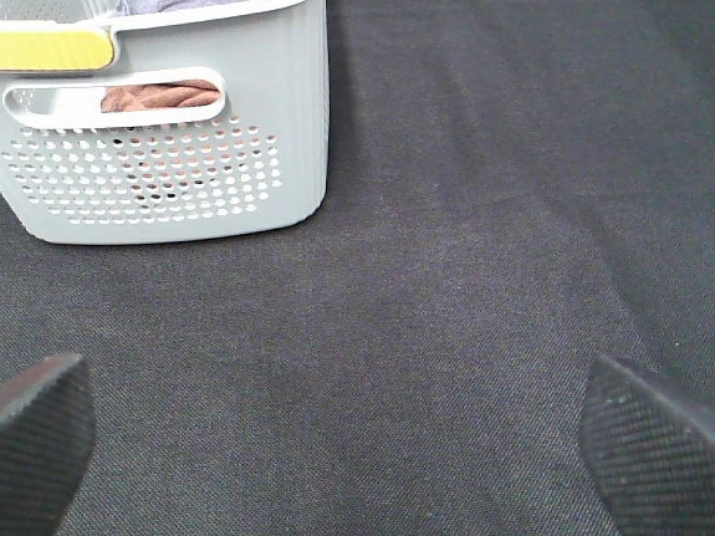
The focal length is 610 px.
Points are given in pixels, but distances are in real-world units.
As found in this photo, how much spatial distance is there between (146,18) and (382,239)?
0.224 meters

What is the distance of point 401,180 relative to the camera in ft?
1.611

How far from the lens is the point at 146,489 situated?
34.8 cm

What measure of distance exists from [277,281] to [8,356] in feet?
0.590

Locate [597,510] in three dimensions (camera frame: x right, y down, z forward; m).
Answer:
(0.127, 0.128, 0.339)

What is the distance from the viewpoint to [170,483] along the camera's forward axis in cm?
35.0

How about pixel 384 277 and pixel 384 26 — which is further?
pixel 384 26

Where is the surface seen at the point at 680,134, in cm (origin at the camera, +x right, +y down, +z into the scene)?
(27.1, -11.2, 52.2)

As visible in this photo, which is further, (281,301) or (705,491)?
(281,301)

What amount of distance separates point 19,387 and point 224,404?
29.0cm

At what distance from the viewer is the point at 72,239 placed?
44.3 centimetres

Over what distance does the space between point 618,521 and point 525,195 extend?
39.2 cm

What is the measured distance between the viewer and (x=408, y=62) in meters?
0.590

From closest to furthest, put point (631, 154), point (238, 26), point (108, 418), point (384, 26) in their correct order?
1. point (238, 26)
2. point (108, 418)
3. point (631, 154)
4. point (384, 26)

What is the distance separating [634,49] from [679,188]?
0.188 metres

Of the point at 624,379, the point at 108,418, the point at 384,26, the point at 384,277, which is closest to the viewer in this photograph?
the point at 624,379

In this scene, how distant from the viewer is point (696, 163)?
19.72 inches

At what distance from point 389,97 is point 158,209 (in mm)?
247

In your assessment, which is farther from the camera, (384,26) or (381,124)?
(384,26)

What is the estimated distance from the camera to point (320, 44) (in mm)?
354

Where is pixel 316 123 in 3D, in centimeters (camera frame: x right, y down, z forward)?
(-2.6, -9.3, 38.9)

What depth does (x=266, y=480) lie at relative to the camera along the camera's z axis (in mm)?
351

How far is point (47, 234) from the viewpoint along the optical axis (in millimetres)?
439
